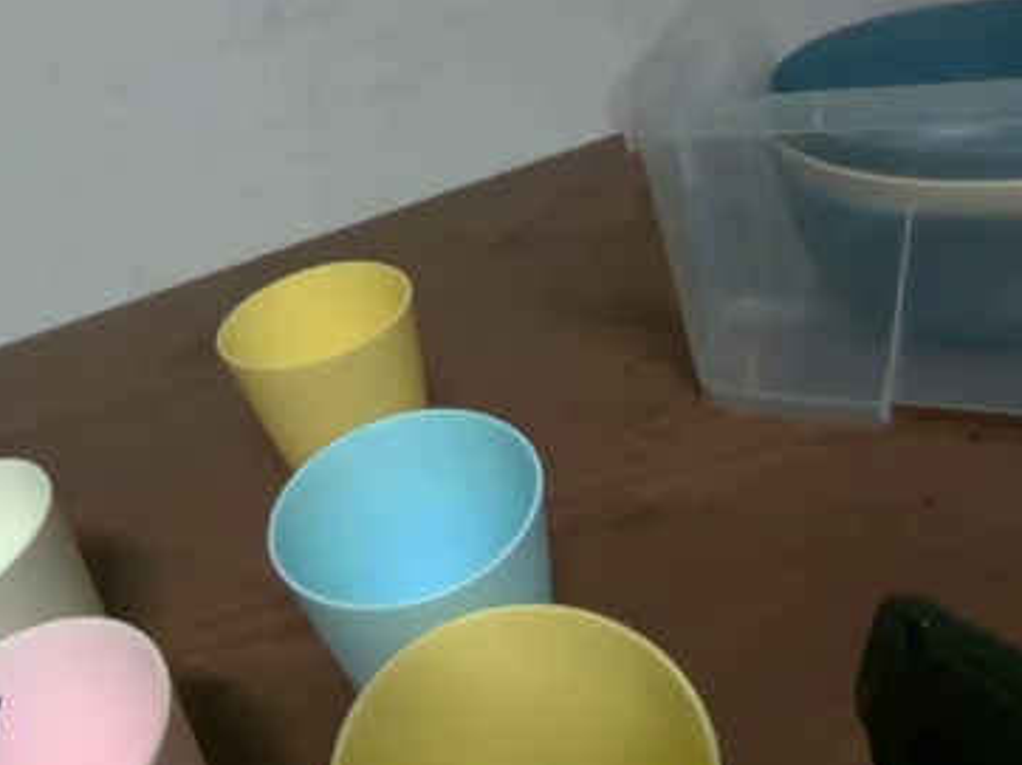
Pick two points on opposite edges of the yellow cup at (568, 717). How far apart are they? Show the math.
Physical size ≈ 7.6 cm
Edges: (348, 717), (707, 717)
Size in the image = 707 − 348 = 359 px
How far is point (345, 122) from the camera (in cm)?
63.8
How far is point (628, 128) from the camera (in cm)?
32.6
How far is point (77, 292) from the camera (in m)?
0.649
